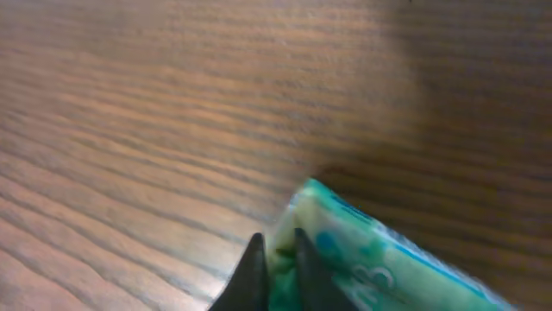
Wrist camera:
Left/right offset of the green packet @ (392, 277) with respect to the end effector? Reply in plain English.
3.7 cm to the right.
